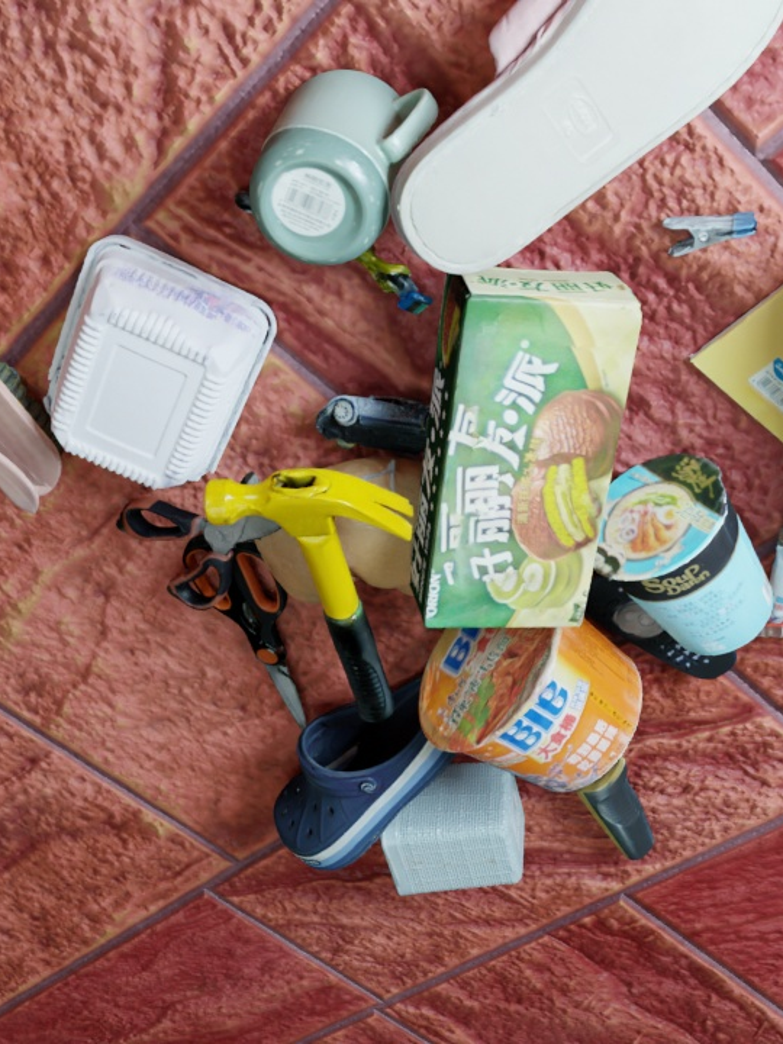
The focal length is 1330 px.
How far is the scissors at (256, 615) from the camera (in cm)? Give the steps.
Opposite edges: (173, 581), (308, 721)
True size across the view: about 16.2 cm
Apparent size = sqrt((308 - 173)^2 + (721 - 581)^2) = 194 px
Distance = focal length * true size / apparent size = 1330 * 16.2 / 194 = 111.1 cm
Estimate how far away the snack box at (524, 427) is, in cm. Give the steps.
Opposite edges: (547, 270), (504, 627)
True size across the view: about 23.6 cm
Apparent size = sqrt((547 - 504)^2 + (627 - 270)^2) = 360 px
Distance = focal length * true size / apparent size = 1330 * 23.6 / 360 = 87.2 cm
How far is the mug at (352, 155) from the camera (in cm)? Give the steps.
Opposite edges: (375, 76), (288, 256)
True size across the view: about 11.6 cm
Apparent size = sqrt((375 - 288)^2 + (256 - 76)^2) = 200 px
Distance = focal length * true size / apparent size = 1330 * 11.6 / 200 = 77.1 cm
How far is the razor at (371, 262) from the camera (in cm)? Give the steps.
Opposite edges: (243, 189), (430, 306)
True size across the view: about 14.3 cm
Apparent size = sqrt((430 - 243)^2 + (306 - 189)^2) = 221 px
Distance = focal length * true size / apparent size = 1330 * 14.3 / 221 = 86.1 cm
